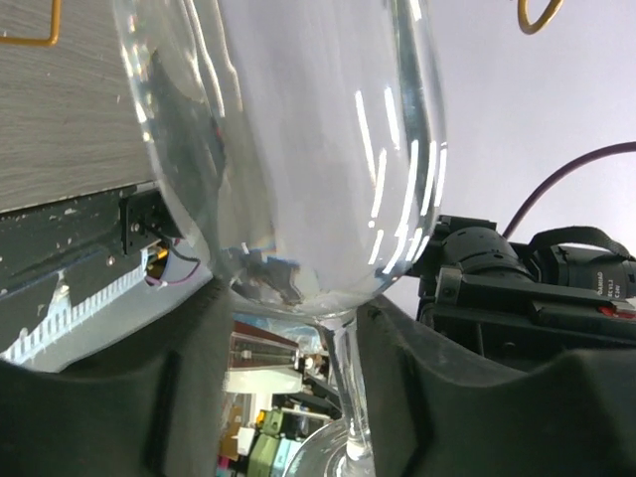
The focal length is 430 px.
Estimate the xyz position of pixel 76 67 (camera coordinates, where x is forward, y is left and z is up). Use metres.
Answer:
(0.379, 0.219, 0.155)

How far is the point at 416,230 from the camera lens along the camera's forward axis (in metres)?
0.12

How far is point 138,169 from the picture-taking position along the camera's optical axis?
0.52m

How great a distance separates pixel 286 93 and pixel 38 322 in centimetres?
37.8

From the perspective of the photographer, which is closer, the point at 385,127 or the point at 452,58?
the point at 385,127

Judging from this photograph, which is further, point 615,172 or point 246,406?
point 246,406

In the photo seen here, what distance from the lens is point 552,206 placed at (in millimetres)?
830

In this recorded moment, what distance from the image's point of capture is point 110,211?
0.47m

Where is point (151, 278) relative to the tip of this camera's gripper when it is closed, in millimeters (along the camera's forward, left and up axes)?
(446, 226, -38)

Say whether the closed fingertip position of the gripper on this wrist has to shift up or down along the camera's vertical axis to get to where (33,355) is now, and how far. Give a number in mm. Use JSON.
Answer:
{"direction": "down", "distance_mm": 85}

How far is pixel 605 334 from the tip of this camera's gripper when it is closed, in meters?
0.15

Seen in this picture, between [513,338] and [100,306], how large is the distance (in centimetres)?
43.1

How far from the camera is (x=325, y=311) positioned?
122 mm

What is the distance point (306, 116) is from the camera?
9.4 centimetres

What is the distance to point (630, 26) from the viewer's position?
2.458 feet

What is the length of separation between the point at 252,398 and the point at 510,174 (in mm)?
1107

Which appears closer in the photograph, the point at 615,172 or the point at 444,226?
the point at 444,226

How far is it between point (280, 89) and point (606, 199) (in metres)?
0.91

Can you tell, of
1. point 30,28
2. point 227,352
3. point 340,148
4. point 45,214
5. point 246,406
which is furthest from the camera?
point 246,406

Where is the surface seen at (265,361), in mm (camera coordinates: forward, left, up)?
(864, 106, -248)

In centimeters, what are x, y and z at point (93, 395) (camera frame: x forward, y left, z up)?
(4.7, 2.5, -1.8)

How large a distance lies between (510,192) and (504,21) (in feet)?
1.01

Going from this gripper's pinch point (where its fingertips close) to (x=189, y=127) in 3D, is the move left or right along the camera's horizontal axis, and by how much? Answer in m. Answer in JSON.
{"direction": "left", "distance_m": 0.021}

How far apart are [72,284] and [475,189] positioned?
712 millimetres

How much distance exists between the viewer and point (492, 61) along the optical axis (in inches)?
30.82

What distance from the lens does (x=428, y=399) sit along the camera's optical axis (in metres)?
0.07

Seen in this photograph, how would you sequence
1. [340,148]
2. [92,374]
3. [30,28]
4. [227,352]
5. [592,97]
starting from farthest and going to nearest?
[592,97], [30,28], [227,352], [340,148], [92,374]
